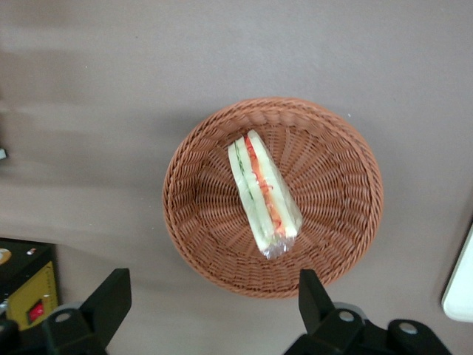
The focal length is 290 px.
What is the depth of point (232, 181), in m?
0.414
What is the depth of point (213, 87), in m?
0.393
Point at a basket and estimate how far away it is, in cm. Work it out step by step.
Pixel: (326, 162)
Opposite edges: (162, 197), (382, 197)
Size in the image = 382 − 162 = 220 px
Actual size ≈ 29.0 cm
Distance = focal length × actual size ÷ size in the image = 290 × 29.0 ÷ 220 = 38.2 cm
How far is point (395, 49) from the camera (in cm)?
36.7
